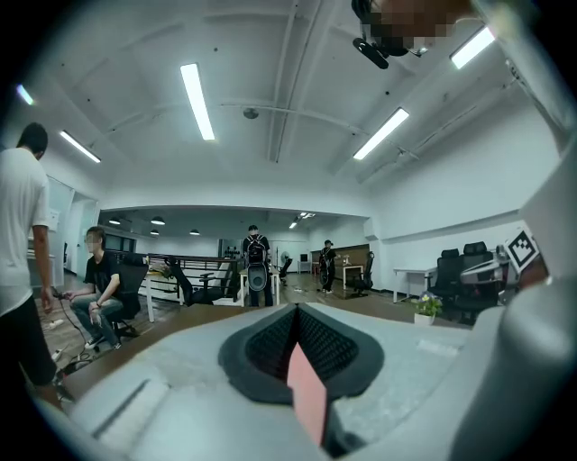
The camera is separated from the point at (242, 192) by 2.84 metres.
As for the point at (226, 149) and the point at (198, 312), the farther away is the point at (226, 149).
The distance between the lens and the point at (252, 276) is 2.13 metres.
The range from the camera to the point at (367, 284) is 2.51 metres.
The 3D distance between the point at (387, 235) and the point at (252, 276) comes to 3.27 metres.
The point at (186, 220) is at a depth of 4.59 metres.
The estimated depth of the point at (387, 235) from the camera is 3.02 metres.
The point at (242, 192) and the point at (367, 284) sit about 3.32 metres from each other.
